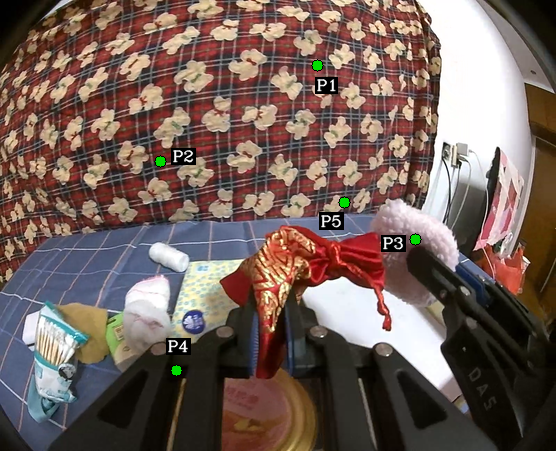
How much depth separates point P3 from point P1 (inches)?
10.0in

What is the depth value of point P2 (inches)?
15.0in

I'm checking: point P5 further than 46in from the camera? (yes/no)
no

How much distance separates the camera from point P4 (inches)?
2.5in

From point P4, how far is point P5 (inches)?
22.7in

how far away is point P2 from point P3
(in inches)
17.7in

